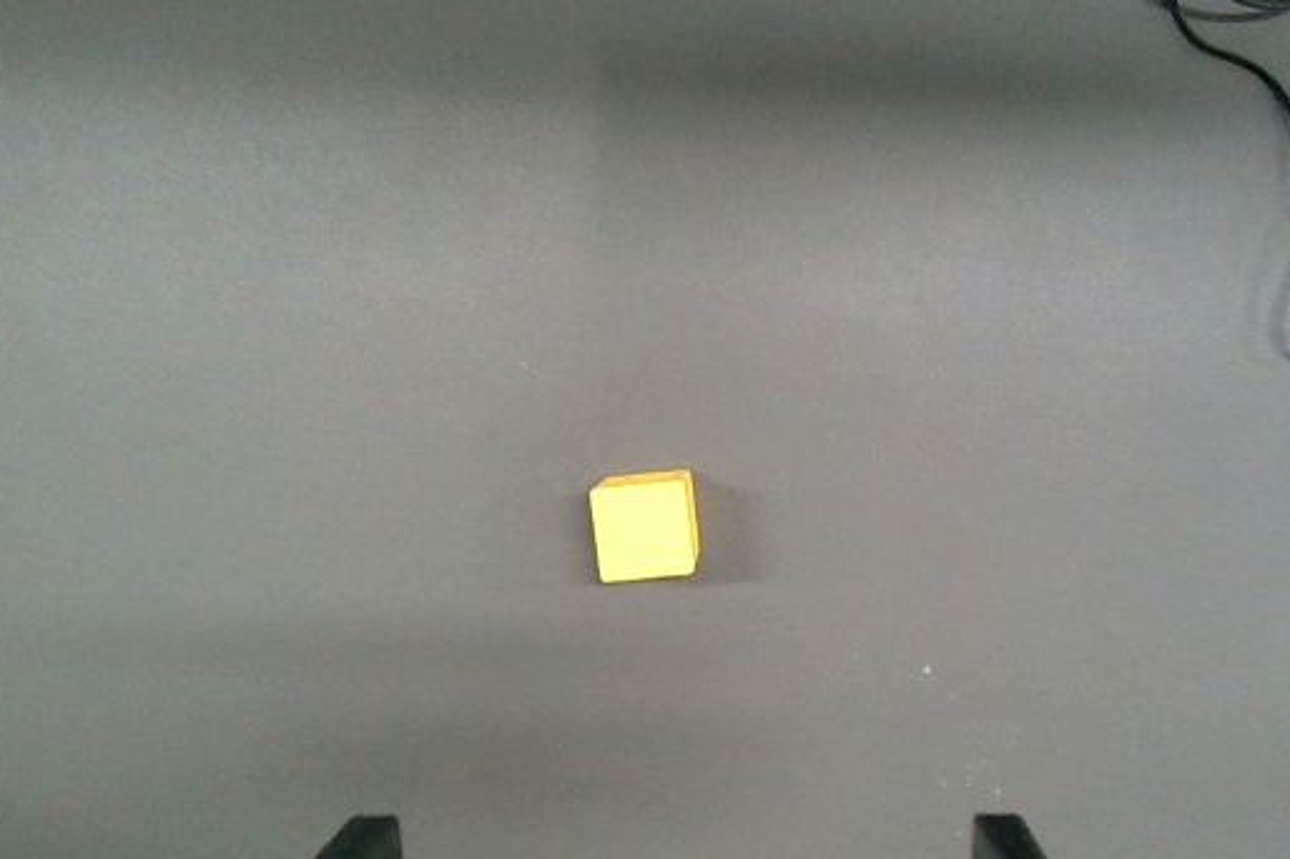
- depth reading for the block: 51 centimetres.
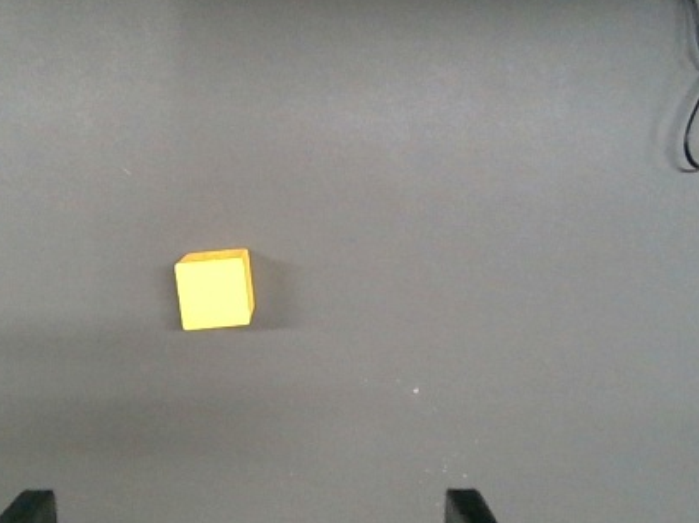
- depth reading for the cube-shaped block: 48 centimetres.
